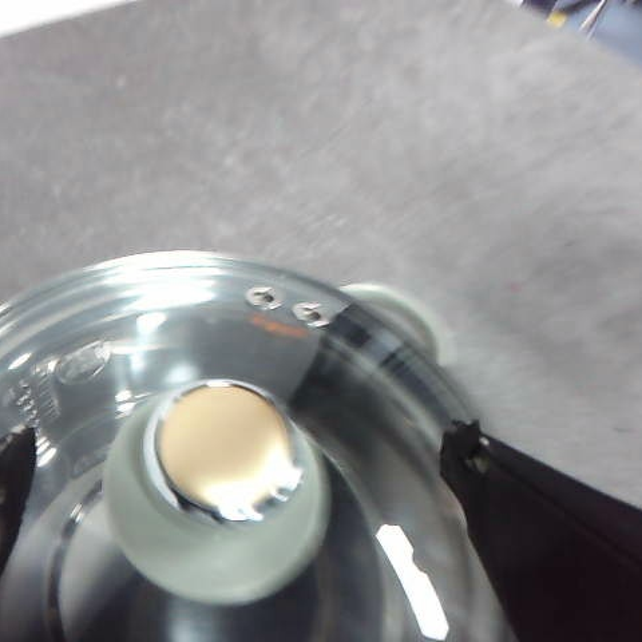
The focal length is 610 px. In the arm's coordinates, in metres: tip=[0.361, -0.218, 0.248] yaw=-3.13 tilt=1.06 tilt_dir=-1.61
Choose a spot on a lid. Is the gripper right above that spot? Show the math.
Lid: at (240, 427)
Spot straight below the gripper: (225, 529)
Gap right in the picture ~ 0.003 m
Gap up in the picture ~ 0.029 m
Picture right, in the arm's axes = (cos(yaw), sin(yaw)) = (cos(-3.13), sin(-3.13)) = (-1.000, -0.012)
Picture up, in the arm's axes = (-sin(yaw), cos(yaw)) = (0.012, -1.000)
Move = gap right * picture right + gap up * picture up = 0.003 * (-1.000, -0.012) + 0.029 * (0.012, -1.000) = (-0.003, -0.029) m
Goal = tip + move = (0.361, -0.218) + (-0.003, -0.029) = (0.358, -0.247) m
Distance to move = sqrt((-0.003)**2 + (-0.029)**2) = 0.029 m
Lined up (within 0.02 m)? 0.029 >= 0.02, so no
